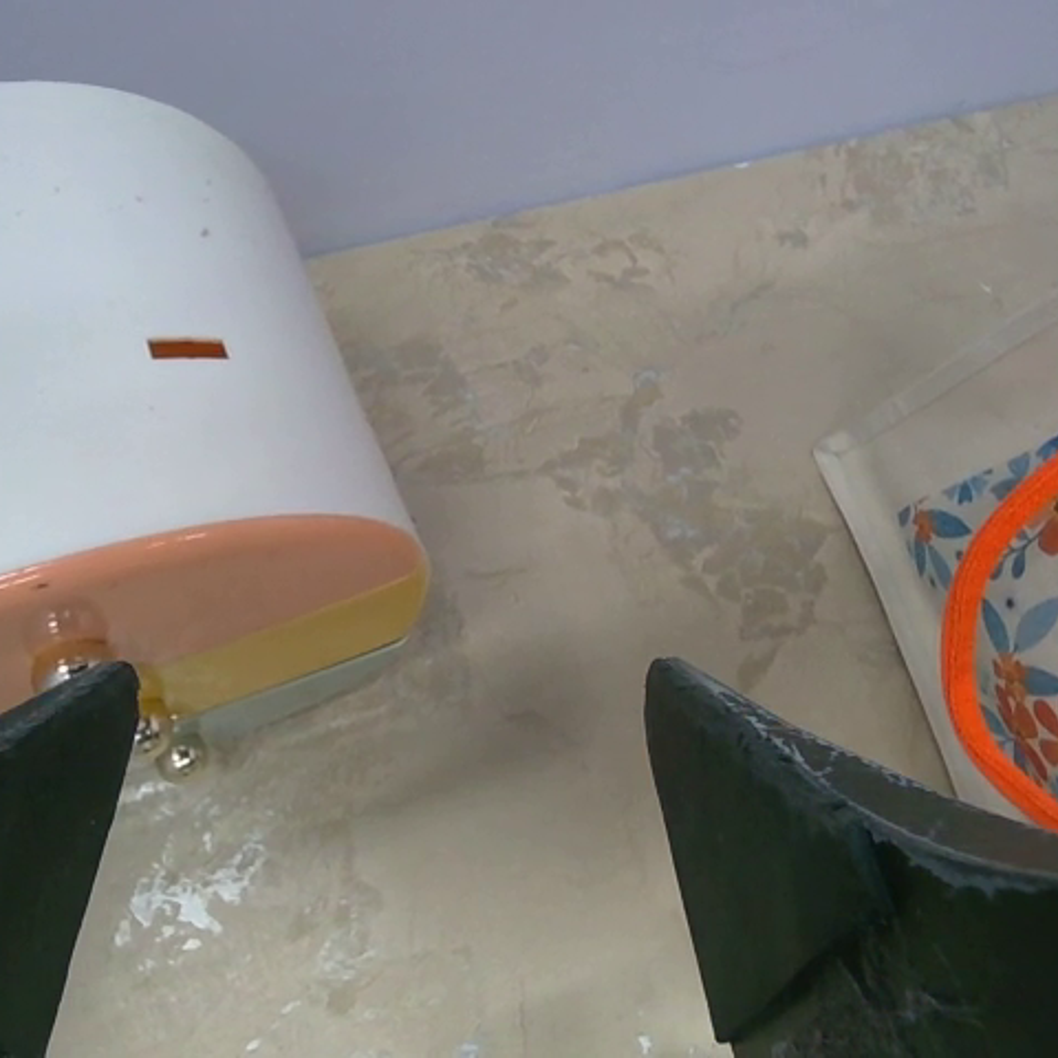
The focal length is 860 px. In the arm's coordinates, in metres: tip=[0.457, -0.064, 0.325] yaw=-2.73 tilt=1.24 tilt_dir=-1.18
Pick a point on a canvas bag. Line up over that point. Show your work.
Canvas bag: pixel (981, 486)
Spot straight below the gripper: (374, 827)
Error right in the picture ≈ 0.293 m
Error up in the picture ≈ 0.151 m
Picture right, in the arm's axes = (cos(yaw), sin(yaw)) = (cos(-2.73), sin(-2.73)) = (-0.916, -0.400)
Picture up, in the arm's axes = (-sin(yaw), cos(yaw)) = (0.400, -0.916)
Move = error right · picture right + error up · picture up = 0.293 · (-0.916, -0.400) + 0.151 · (0.400, -0.916) = (-0.208, -0.256) m
Goal = tip + move = (0.457, -0.064) + (-0.208, -0.256) = (0.249, -0.320) m
Distance to move = √((-0.208)² + (-0.256)²) = 0.330 m
Lined up before moving (within 0.02 m)? 0.330 ≥ 0.02, so no
